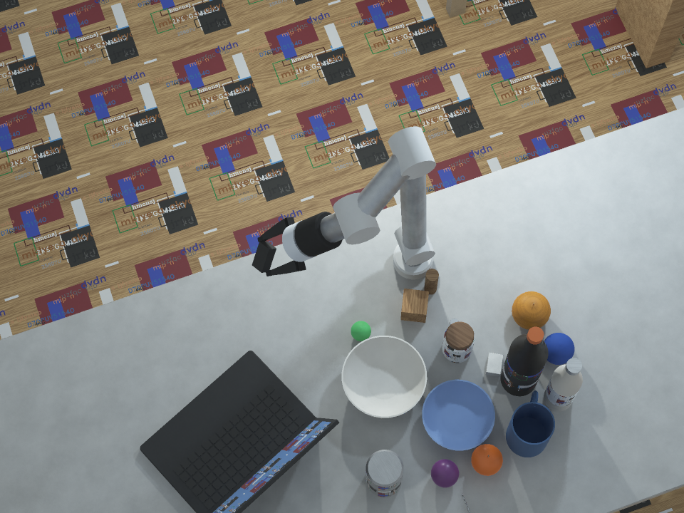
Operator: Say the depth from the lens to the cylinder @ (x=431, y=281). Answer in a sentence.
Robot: The cylinder @ (x=431, y=281) has a depth from the camera of 2.82 m.
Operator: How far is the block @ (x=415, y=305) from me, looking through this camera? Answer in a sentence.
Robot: The block @ (x=415, y=305) appears at a camera distance of 2.83 m.
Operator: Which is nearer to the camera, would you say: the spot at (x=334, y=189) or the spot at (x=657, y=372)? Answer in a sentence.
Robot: Between the spot at (x=334, y=189) and the spot at (x=657, y=372), the one more in the foreground is the spot at (x=657, y=372).
